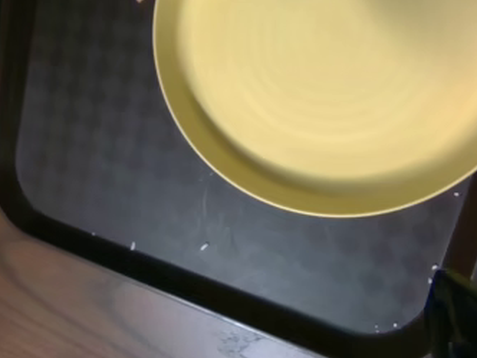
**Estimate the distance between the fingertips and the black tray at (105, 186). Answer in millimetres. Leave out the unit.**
215

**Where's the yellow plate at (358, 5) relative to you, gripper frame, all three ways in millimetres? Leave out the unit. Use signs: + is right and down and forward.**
[85, -35, 172]

